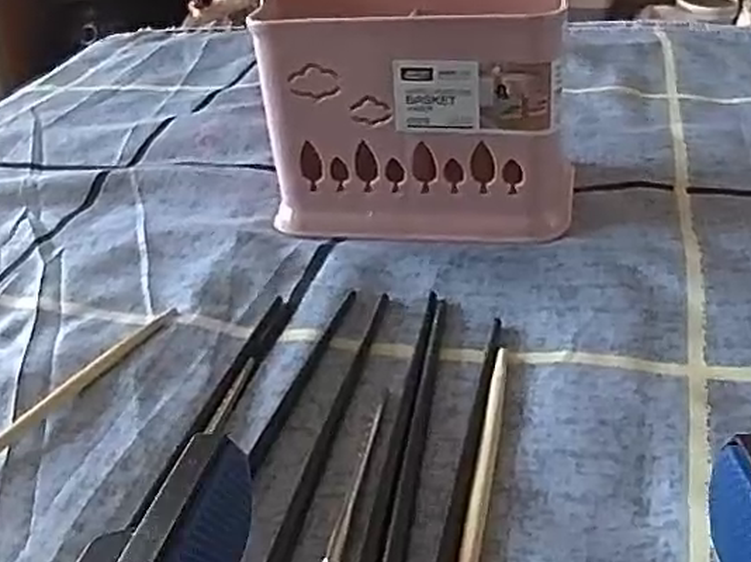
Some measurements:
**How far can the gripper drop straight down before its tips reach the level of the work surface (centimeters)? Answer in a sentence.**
To bring its tips level with the work surface, the hand must descend 10.3 cm.

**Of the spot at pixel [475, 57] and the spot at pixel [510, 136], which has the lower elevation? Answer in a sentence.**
Of the spot at pixel [475, 57] and the spot at pixel [510, 136], the spot at pixel [510, 136] is lower.

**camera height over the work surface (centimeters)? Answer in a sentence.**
The lens's height over the work surface is 19.7 cm.

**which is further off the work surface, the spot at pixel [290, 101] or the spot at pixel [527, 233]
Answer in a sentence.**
Of the spot at pixel [290, 101] and the spot at pixel [527, 233], the spot at pixel [290, 101] is higher.

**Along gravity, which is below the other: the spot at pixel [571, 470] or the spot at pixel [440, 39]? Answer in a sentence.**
Of the spot at pixel [571, 470] and the spot at pixel [440, 39], the spot at pixel [571, 470] is lower.

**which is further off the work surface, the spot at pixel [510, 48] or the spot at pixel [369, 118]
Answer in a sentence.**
The one that's higher is the spot at pixel [510, 48].

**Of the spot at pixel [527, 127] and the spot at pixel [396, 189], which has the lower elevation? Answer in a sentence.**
Of the spot at pixel [527, 127] and the spot at pixel [396, 189], the spot at pixel [396, 189] is lower.

